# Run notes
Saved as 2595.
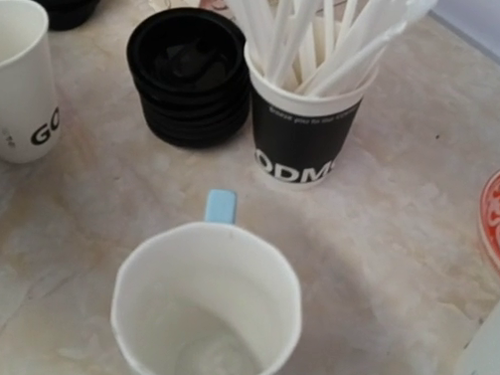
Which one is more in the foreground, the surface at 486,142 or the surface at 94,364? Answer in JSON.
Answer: {"answer": "surface at 94,364"}
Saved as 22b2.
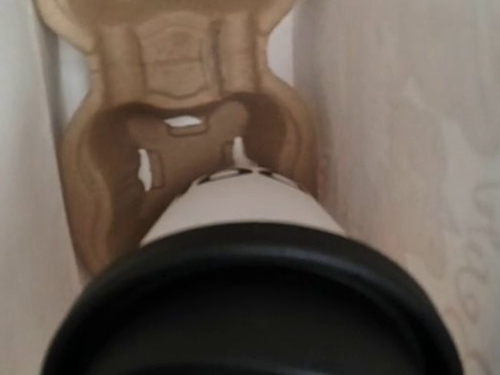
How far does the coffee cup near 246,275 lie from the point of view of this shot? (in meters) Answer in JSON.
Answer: {"answer_m": 0.082}
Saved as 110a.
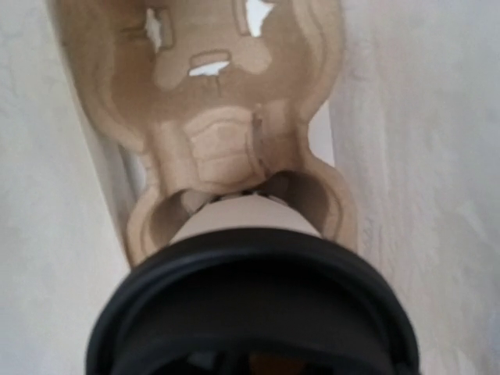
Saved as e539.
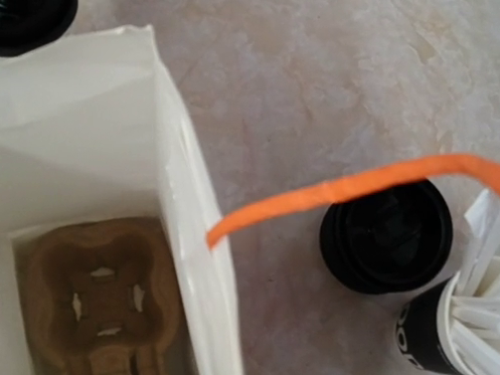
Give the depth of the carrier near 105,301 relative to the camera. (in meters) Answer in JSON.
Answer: {"answer_m": 0.379}
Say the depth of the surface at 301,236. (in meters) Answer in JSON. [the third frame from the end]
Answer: {"answer_m": 0.083}
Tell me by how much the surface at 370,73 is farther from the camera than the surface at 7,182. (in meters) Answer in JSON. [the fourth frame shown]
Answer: {"answer_m": 0.246}
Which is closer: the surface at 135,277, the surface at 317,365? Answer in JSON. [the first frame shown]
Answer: {"answer": "surface at 135,277"}
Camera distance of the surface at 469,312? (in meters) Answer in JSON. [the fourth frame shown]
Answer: {"answer_m": 0.303}
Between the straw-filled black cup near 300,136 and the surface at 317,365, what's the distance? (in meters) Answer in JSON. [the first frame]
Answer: {"answer_m": 0.148}
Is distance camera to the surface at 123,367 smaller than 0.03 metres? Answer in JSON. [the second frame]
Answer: {"answer": false}
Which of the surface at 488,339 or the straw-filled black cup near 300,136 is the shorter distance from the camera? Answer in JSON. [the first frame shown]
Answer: {"answer": "surface at 488,339"}
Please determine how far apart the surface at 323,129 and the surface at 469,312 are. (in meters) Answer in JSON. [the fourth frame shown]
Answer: {"answer_m": 0.223}
